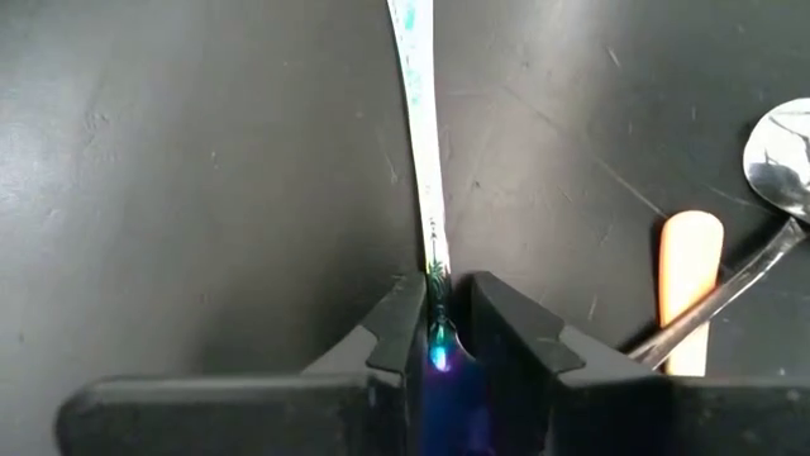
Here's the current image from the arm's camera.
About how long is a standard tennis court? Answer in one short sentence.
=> A standard tennis court is about 24 metres (78 feet) long.
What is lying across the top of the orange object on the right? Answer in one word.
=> Spoon
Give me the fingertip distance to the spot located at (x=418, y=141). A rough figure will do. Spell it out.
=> Four centimetres.
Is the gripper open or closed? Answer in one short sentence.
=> The gripper is closed.
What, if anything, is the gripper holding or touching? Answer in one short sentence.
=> It is touching a long, thin, shiny utensil with a rainbow-like sheen.
